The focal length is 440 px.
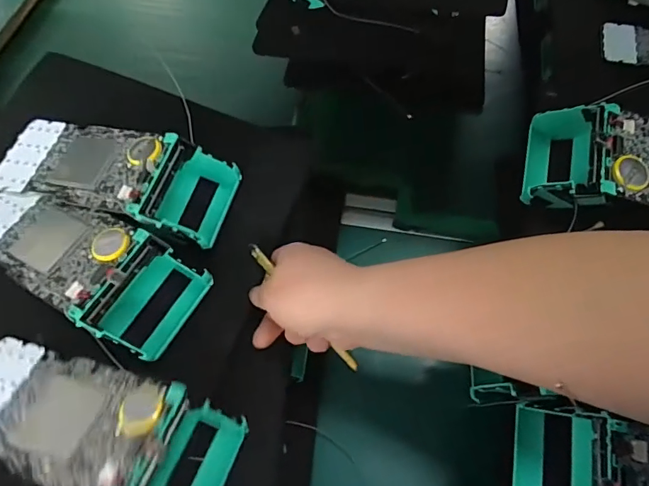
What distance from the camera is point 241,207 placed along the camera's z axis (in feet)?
1.216

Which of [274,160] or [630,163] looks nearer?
[630,163]

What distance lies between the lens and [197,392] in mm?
337

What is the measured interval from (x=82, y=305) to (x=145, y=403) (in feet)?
0.246

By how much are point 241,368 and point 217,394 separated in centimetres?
2.4

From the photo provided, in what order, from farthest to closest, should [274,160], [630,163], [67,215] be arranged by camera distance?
[274,160]
[67,215]
[630,163]

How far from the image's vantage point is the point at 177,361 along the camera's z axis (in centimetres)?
33.7

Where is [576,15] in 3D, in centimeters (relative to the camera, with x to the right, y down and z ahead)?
(29.5, -26.6, 47.5)

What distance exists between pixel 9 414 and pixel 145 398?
0.080m

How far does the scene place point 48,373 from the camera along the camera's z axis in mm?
311

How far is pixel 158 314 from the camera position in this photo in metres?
0.350

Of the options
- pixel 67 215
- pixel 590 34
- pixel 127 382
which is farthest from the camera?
pixel 590 34

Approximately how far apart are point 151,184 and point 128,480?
0.187 metres

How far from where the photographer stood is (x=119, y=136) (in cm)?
35.9

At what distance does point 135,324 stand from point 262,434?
124mm

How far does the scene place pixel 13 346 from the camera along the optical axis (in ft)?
1.066

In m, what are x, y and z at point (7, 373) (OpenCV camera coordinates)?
(-0.201, 0.084, 0.314)

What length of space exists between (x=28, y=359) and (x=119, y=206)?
0.115 metres

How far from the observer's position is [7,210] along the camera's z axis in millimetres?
357

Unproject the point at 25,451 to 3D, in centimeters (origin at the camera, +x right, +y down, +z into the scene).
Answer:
(-17.1, 12.1, 28.4)

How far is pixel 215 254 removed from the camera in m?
0.355

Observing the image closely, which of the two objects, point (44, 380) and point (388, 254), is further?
point (388, 254)

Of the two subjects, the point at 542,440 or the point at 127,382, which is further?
the point at 127,382
